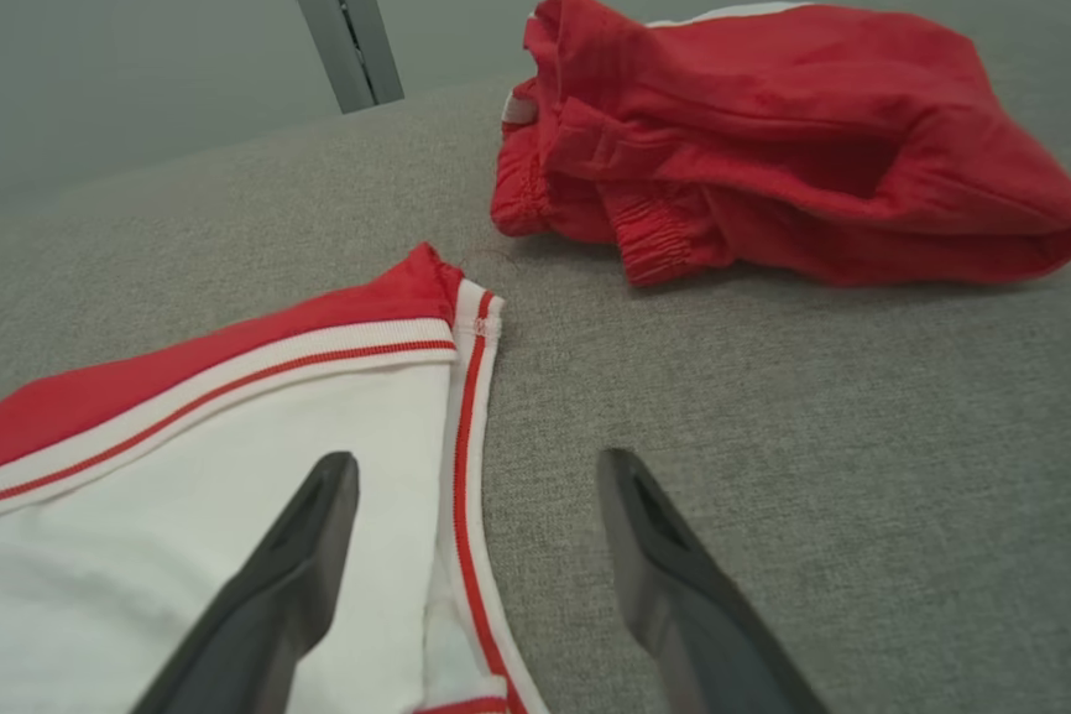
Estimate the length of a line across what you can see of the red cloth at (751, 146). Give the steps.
True span: about 18.5 cm
Endpoints: (506, 123), (1068, 178)
Apparent span = sqrt((1068 - 506)^2 + (178 - 123)^2) = 565 px
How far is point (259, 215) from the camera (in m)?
0.28
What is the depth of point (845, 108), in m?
0.15
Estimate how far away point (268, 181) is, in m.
0.31
